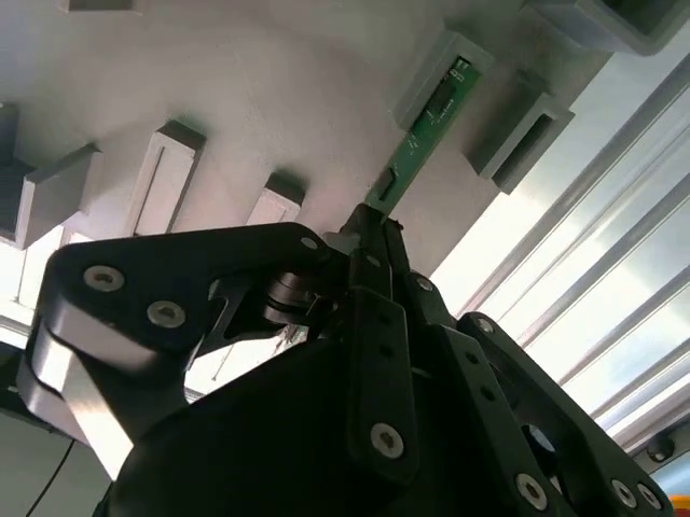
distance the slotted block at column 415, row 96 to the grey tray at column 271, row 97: 57 mm
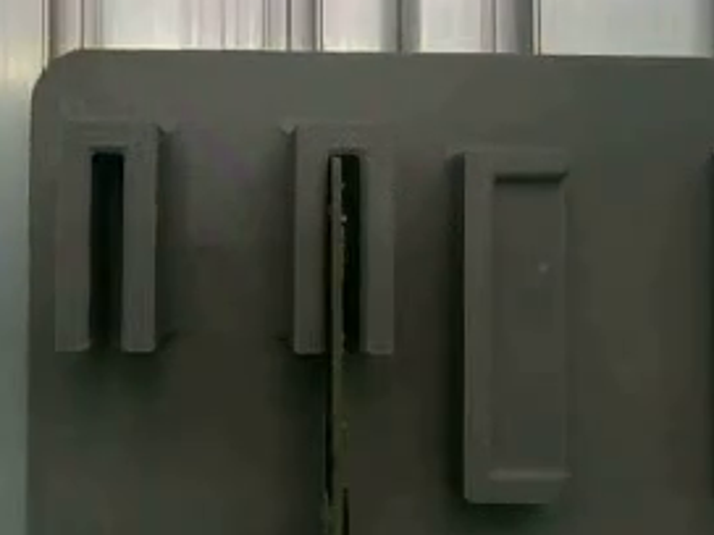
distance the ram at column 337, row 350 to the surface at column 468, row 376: 25 mm
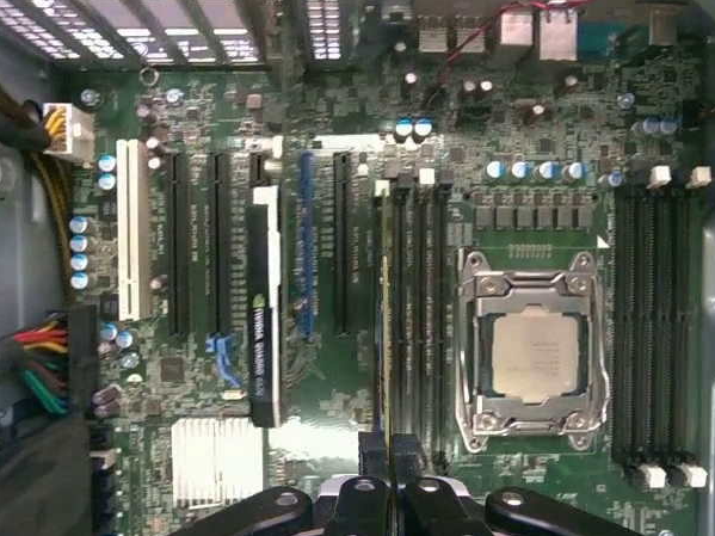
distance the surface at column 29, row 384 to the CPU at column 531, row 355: 230 mm
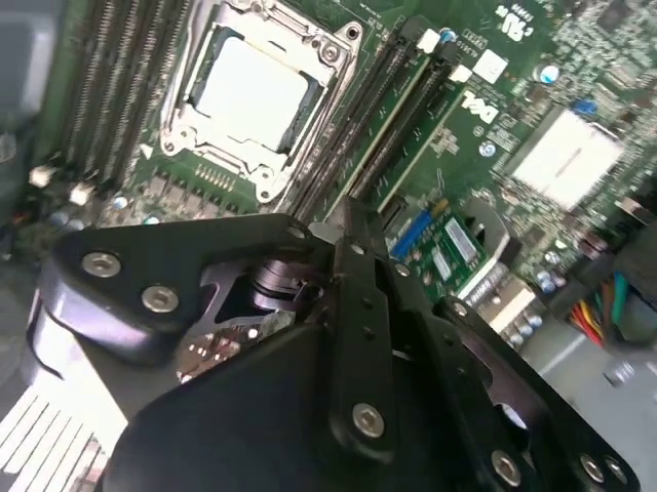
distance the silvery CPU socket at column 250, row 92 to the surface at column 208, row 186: 59 mm
